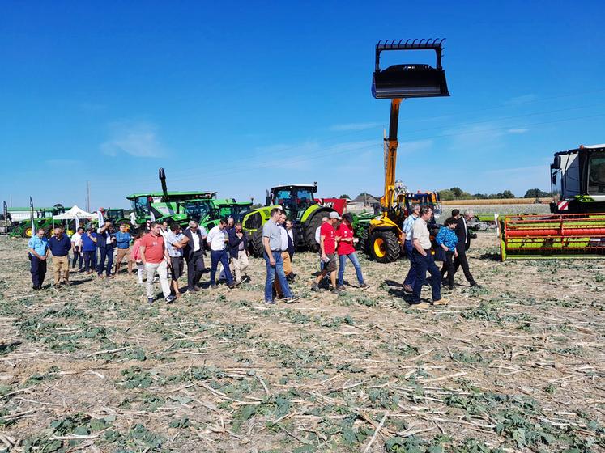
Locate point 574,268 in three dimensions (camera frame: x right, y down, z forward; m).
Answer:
(7.34, 1.15, 10.81)

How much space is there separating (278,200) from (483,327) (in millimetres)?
11059

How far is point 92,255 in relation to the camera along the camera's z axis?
544 inches

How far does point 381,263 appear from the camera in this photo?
13.0 metres

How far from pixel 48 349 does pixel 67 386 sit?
1653 mm

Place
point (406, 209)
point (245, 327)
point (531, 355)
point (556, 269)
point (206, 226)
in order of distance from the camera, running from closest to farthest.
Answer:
point (531, 355), point (245, 327), point (556, 269), point (406, 209), point (206, 226)

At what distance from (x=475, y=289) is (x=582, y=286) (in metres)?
2.29

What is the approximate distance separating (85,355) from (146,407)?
2.18m

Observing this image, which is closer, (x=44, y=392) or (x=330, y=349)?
(x=44, y=392)

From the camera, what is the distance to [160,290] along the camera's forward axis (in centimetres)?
1057

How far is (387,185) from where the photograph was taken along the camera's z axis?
14.3 meters

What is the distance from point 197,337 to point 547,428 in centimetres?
472

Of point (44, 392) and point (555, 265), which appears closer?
point (44, 392)

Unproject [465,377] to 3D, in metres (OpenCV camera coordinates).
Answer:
(1.86, 1.72, 4.57)

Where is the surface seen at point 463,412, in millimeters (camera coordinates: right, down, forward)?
(1541, 1777, 3830)

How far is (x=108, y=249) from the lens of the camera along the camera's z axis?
42.6 ft

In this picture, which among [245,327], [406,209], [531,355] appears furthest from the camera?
[406,209]

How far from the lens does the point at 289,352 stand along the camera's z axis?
554 cm

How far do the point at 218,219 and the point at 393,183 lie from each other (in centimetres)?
940

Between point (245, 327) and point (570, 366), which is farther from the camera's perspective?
point (245, 327)

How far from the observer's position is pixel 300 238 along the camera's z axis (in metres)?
15.4

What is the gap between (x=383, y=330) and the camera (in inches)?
249

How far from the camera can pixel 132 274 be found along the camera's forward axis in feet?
43.7
